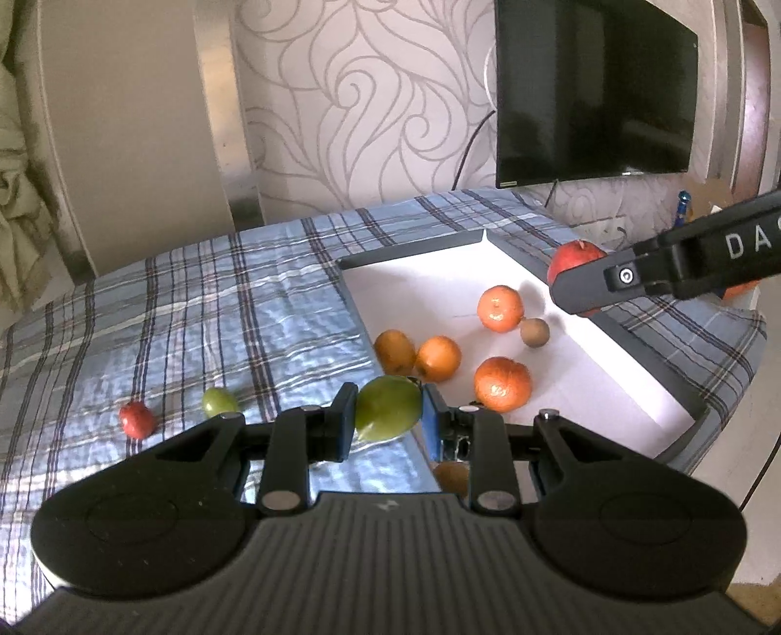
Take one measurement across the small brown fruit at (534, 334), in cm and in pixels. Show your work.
Physical size: about 2.4 cm
Opposite edges: (533, 318), (536, 348)
Size in the image = sqrt((536 - 533)^2 + (348 - 318)^2) = 30 px
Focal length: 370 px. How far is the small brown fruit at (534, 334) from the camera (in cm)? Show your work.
Distance = focal length * physical size / size in the image = 370 * 2.4 / 30 = 29.6 cm
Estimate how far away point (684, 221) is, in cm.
90.5
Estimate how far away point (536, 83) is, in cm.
57.9
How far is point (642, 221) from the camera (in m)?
1.049
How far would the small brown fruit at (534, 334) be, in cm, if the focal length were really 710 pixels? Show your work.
Distance = focal length * physical size / size in the image = 710 * 2.4 / 30 = 56.8 cm
